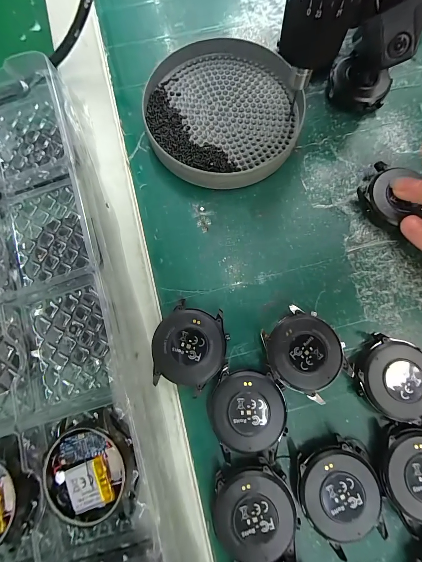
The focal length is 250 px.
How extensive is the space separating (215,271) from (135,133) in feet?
0.414

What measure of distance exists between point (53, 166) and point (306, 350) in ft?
0.671

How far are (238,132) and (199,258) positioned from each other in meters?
0.099

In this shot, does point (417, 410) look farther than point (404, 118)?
No

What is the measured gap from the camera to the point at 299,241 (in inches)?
6.96

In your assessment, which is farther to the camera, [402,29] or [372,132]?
[372,132]

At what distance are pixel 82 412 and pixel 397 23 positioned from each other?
10.96 inches

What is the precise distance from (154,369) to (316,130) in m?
0.210

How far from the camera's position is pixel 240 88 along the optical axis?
0.191 m

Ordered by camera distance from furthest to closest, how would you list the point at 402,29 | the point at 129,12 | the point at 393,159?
the point at 129,12
the point at 393,159
the point at 402,29

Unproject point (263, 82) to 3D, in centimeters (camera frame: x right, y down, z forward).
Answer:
(4.0, -15.4, 19.2)

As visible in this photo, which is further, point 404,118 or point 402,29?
point 404,118

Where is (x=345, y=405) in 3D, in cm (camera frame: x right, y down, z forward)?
(8.3, 7.7, 15.7)

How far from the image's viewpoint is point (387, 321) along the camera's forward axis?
0.542ft

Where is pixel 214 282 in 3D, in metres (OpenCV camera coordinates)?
(0.002, 0.001, 0.172)

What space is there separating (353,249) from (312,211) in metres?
0.039

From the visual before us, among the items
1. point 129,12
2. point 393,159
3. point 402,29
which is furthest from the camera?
point 129,12

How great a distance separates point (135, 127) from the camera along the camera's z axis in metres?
0.195

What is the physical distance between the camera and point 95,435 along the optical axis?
133 mm

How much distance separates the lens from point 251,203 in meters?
0.182

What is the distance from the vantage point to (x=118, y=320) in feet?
0.506

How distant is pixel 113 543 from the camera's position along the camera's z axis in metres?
0.131

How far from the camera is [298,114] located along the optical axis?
0.607 feet
